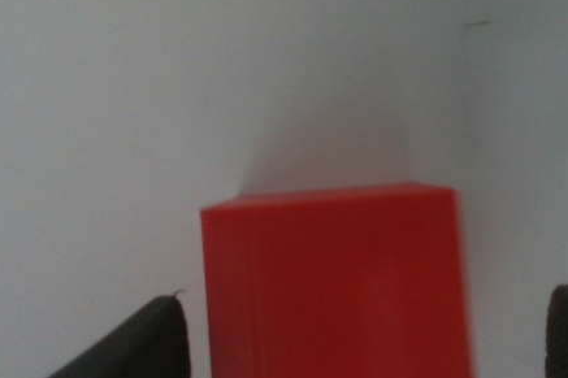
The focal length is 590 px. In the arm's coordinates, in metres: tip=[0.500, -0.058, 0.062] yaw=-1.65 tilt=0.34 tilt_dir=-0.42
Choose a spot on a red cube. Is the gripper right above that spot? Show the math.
Red cube: at (335, 300)
Spot straight below the gripper: (356, 318)
Gap right in the picture ≈ -0.005 m
Gap up in the picture ≈ 0.004 m
Picture right, in the arm's axes = (cos(yaw), sin(yaw)) = (cos(-1.65), sin(-1.65)) = (-0.079, -0.997)
Picture up, in the arm's axes = (-sin(yaw), cos(yaw)) = (0.997, -0.079)
Move = gap right · picture right + gap up · picture up = -0.005 · (-0.079, -0.997) + 0.004 · (0.997, -0.079) = (0.004, 0.005) m
Goal = tip + move = (0.500, -0.058) + (0.004, 0.005) = (0.504, -0.053) m
Distance to move = √(0.004² + 0.005²) = 0.006 m
Lined up (within 0.02 m)? 0.006 < 0.02, so yes
